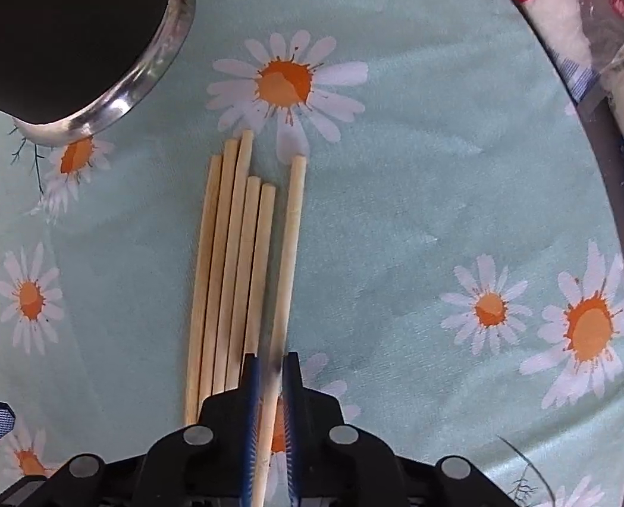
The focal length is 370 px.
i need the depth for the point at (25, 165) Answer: 143 millimetres
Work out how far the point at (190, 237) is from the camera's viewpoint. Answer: 134 millimetres
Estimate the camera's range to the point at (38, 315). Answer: 138 millimetres
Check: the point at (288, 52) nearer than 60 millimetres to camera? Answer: Nope
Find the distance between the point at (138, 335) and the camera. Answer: 134 millimetres
